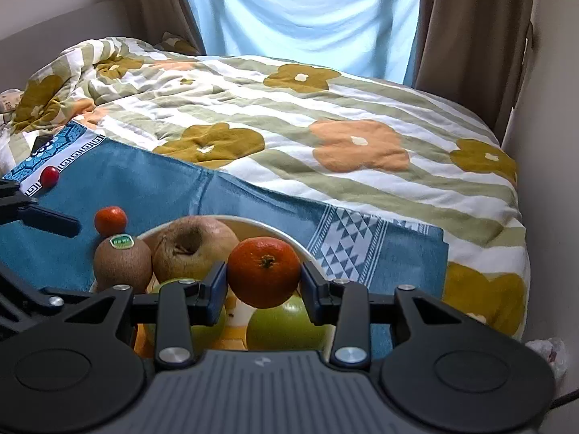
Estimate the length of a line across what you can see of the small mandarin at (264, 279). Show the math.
Real span: about 3.3 cm
Edge pixels: (264, 236), (264, 309)
Apparent span = 309 - 236 = 73 px
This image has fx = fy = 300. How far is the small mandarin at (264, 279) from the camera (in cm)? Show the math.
Distance from the camera = focal length * real span / apparent span = 300 * 3.3 / 73 = 13.6 cm
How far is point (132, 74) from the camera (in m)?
1.170
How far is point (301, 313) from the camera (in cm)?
18.7
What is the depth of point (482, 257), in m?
0.457
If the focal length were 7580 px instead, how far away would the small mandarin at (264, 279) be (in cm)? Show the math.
Distance from the camera = focal length * real span / apparent span = 7580 * 3.3 / 73 = 342.7 cm
